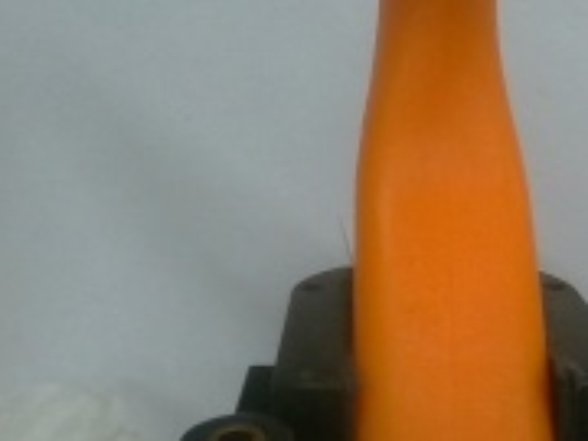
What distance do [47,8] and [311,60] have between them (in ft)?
0.317

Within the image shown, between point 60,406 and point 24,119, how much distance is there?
0.098 metres

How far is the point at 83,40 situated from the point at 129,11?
19 mm

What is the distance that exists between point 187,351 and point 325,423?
0.106 meters

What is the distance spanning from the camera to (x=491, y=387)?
0.076 meters

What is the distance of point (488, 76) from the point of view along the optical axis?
95 millimetres

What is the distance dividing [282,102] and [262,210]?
41 mm

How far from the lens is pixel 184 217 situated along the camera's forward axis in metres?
0.201

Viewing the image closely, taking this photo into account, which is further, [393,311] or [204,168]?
[204,168]

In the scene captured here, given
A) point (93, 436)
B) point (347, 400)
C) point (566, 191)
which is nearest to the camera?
point (347, 400)

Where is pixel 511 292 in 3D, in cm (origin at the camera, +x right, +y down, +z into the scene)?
(2.6, 0.8, 8.1)

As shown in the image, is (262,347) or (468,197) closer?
(468,197)

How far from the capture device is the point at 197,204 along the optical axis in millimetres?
204

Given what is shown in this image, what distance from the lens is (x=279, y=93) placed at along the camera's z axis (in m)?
0.226

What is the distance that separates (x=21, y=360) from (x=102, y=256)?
0.111 feet

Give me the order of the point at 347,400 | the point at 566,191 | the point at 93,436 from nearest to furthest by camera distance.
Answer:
the point at 347,400
the point at 93,436
the point at 566,191

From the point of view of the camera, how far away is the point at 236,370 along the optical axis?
17.2 cm

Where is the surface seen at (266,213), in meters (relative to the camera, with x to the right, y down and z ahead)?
(-0.007, -0.001, 0.199)

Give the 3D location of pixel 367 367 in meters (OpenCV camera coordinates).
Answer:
(0.009, 0.017, 0.080)

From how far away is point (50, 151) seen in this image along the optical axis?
8.68 inches

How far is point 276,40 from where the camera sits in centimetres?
24.0

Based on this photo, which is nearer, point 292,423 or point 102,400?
point 292,423

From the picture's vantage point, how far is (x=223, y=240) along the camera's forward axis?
0.195 m
